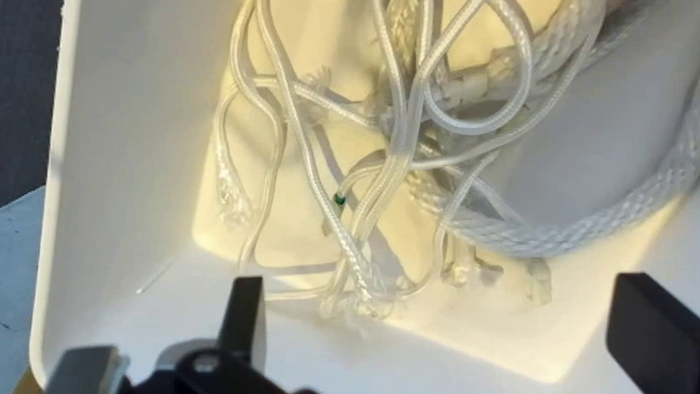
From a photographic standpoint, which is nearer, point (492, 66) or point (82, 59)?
point (82, 59)

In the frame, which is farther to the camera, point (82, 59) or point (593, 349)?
point (593, 349)

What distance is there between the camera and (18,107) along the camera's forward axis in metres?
1.312

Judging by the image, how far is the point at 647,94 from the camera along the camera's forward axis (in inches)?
13.28

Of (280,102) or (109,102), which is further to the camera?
(280,102)

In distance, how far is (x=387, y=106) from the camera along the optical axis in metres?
0.362

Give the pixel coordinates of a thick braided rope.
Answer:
(643, 197)

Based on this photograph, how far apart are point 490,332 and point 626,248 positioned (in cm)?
9.5

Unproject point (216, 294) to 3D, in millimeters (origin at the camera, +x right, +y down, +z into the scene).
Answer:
(-85, 62, 396)

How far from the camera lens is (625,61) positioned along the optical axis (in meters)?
0.335

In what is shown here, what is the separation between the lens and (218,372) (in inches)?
4.35

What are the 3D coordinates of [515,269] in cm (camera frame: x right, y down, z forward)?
(9.9, 4.4, 38.4)

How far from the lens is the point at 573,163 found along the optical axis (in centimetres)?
35.5

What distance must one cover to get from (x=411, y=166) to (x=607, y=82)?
0.363 ft

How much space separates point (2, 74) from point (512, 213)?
125.6 centimetres

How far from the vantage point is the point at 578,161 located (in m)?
0.355

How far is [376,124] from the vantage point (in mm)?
369

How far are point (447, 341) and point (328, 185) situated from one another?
12.8 centimetres
